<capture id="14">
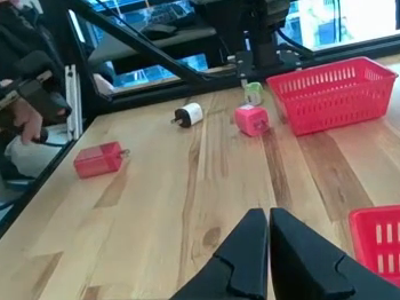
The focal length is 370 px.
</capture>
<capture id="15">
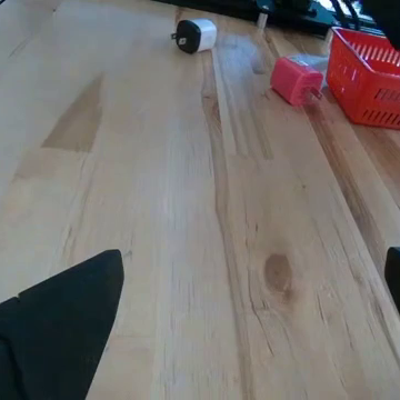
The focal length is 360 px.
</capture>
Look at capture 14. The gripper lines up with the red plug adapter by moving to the left.
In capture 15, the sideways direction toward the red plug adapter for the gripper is right.
